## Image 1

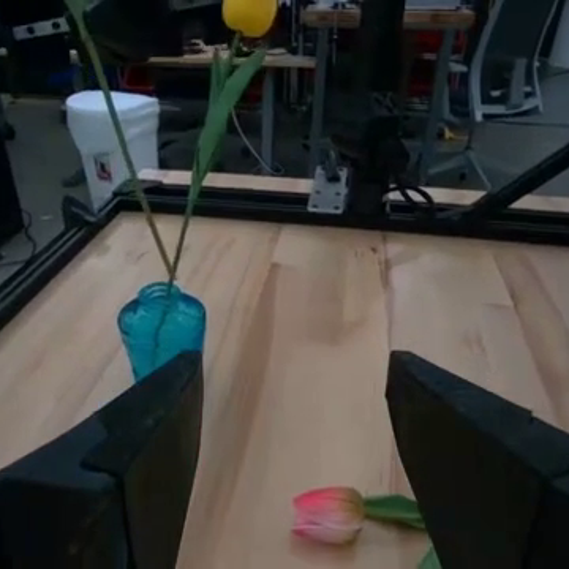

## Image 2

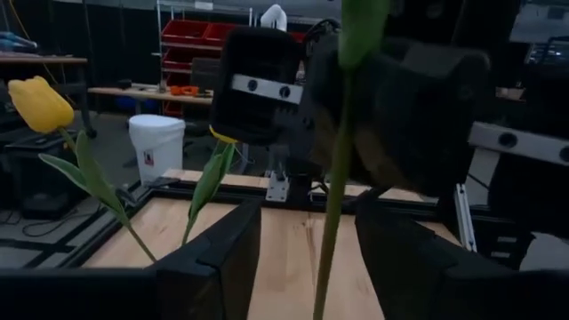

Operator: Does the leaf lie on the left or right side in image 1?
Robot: Right.
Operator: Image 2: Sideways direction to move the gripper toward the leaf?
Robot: Left.
